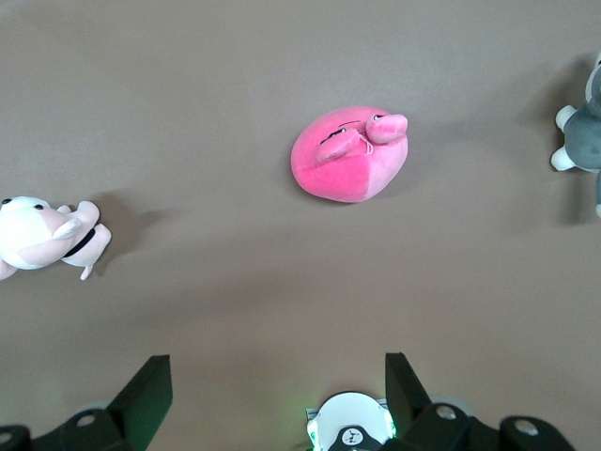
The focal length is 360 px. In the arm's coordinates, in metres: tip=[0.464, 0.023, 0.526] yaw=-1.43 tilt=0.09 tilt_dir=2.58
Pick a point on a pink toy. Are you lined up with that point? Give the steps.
Pink toy: at (349, 154)
Spot straight below the gripper: (310, 207)
Error right in the image ≈ 0.061 m
Error up in the image ≈ 0.094 m
Image right, in the arm's axes = (cos(yaw), sin(yaw)) = (cos(-1.43), sin(-1.43)) = (0.140, -0.990)
Image up, in the arm's axes = (-sin(yaw), cos(yaw)) = (0.990, 0.140)
Move = error right * image right + error up * image up = 0.061 * (0.140, -0.990) + 0.094 * (0.990, 0.140) = (0.102, -0.047) m
Goal = tip + move = (0.464, 0.023) + (0.102, -0.047) = (0.566, -0.024) m
Distance to move = sqrt(0.102^2 + (-0.047)^2) = 0.112 m
Lined up (within 0.02 m)? 0.112 >= 0.02, so no
